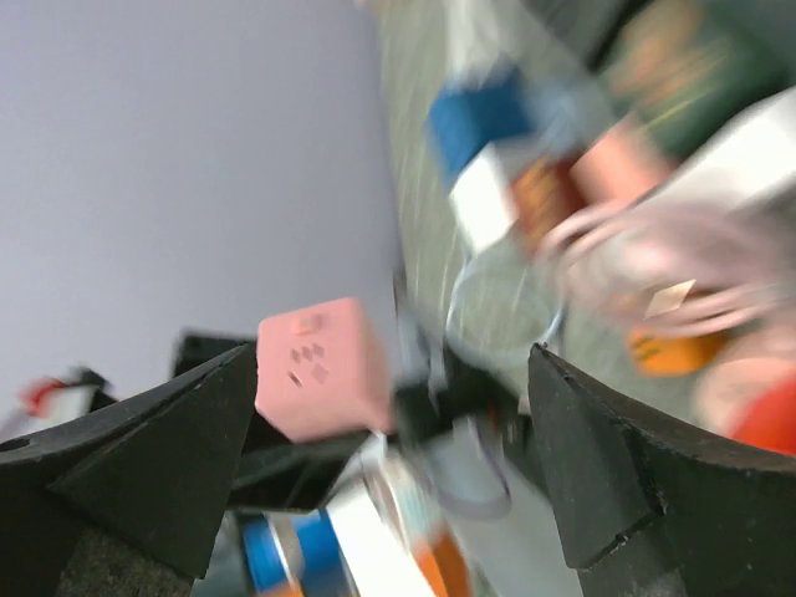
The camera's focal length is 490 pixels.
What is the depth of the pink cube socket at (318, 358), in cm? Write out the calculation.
True size ~ 7.5 cm
Opposite edges: (312, 306), (327, 435)
Size in pixels = sqrt((327 - 312)**2 + (435 - 306)**2) = 130 px
Distance from the camera = focal length * true size / size in pixels = 490 * 7.5 / 130 = 28.3 cm
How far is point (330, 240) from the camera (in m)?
0.805
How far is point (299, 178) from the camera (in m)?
0.744
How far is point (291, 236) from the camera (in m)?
0.776
